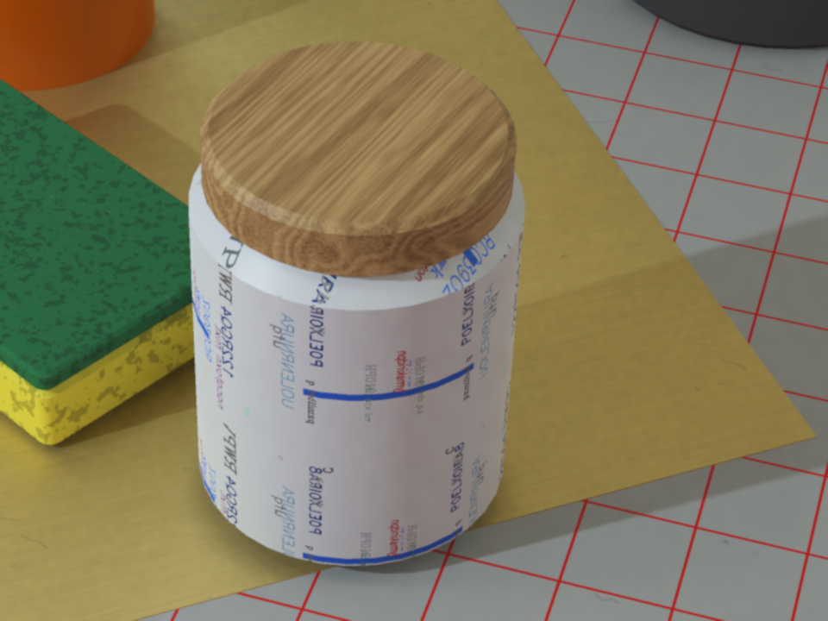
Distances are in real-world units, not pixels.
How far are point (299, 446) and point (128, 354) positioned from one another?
7.8 cm

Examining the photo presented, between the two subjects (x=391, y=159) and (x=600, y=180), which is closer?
(x=391, y=159)

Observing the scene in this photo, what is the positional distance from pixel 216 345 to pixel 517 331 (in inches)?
4.76

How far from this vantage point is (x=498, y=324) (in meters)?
0.510

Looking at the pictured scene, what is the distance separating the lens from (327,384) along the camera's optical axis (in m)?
0.498

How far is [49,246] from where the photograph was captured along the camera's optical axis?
1.931 ft

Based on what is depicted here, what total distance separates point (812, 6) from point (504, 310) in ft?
0.759

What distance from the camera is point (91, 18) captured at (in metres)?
0.673

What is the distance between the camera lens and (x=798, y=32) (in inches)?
27.67

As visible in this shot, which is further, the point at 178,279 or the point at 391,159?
the point at 178,279

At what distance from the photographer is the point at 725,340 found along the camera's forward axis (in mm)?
609

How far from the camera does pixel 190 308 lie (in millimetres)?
583

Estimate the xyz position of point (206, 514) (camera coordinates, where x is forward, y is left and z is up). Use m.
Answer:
(0.555, 0.050, -0.050)

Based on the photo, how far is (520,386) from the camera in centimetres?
59.2

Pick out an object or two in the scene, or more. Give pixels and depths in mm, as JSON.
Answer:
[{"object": "jar", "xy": [354, 300], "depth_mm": 483}]

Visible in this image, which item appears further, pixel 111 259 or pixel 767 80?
pixel 767 80

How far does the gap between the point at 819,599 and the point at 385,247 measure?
0.481 feet

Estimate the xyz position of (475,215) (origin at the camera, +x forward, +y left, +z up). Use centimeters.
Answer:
(48.4, -1.3, 2.0)
